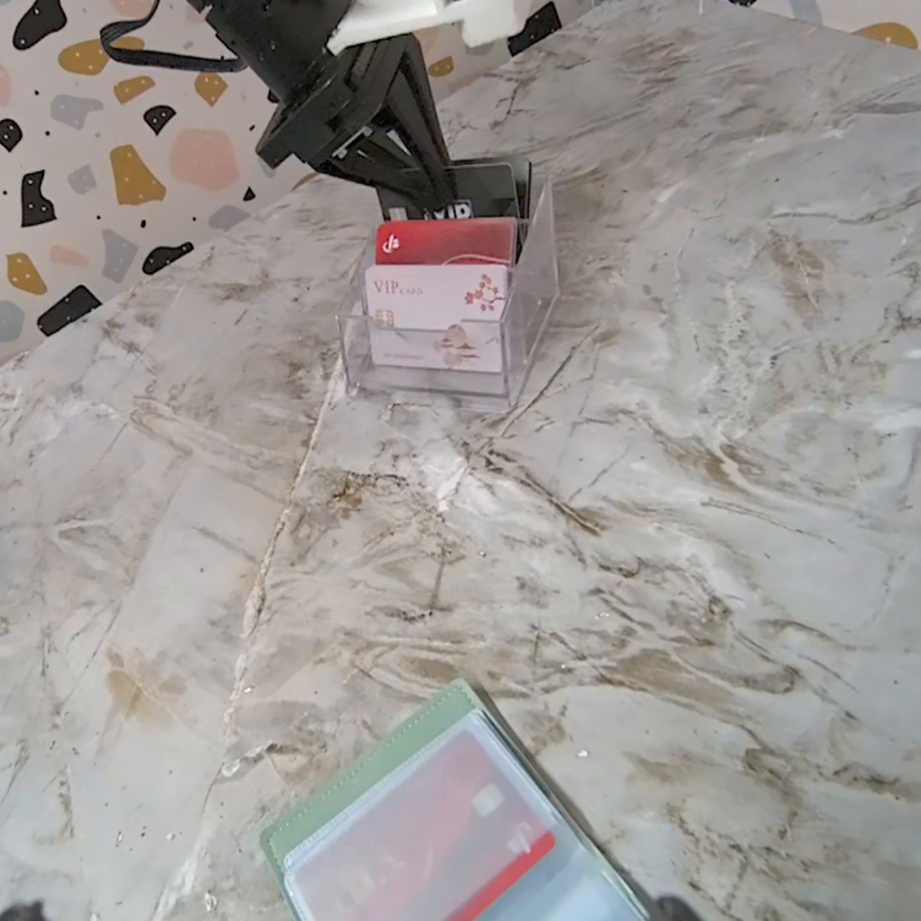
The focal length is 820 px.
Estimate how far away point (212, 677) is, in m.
0.40
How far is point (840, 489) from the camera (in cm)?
35.0
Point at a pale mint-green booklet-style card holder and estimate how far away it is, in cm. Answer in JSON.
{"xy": [472, 919], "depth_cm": 28.1}
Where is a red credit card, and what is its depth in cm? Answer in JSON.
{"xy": [479, 240], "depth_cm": 45.9}
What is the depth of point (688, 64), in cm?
60.9
